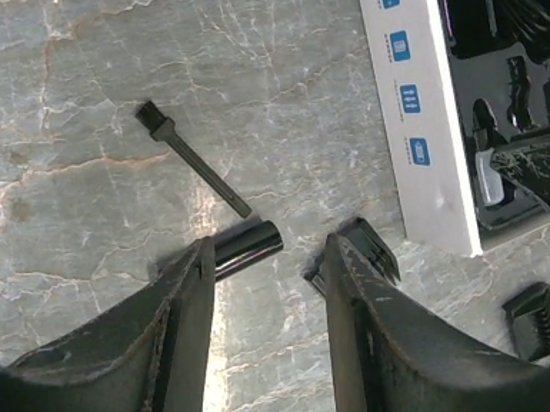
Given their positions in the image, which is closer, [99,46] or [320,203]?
[99,46]

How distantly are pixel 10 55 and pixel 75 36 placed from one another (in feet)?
0.098

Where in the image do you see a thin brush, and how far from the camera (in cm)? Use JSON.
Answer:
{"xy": [196, 159], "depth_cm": 29.0}

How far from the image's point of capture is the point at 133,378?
0.066 m

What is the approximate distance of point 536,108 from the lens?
319 millimetres

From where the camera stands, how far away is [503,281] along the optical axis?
39.4 centimetres

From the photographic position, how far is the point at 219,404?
12.33 inches

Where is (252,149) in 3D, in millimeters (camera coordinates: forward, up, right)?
(305, 31, -12)

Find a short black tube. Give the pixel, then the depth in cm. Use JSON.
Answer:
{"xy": [246, 248], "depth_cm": 29.5}

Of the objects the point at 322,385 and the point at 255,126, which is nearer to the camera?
the point at 255,126

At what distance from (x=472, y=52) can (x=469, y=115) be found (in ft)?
0.133

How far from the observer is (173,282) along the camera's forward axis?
10.9 centimetres

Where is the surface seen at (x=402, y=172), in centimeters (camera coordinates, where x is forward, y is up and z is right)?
(33.4, 2.0, 7.6)

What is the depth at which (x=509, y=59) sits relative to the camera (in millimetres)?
306

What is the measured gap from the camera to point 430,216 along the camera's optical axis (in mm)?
322

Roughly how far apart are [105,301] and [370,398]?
0.228m

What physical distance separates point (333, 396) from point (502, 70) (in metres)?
0.213

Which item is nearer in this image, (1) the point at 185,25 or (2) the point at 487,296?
(1) the point at 185,25

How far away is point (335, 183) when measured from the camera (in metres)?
0.328
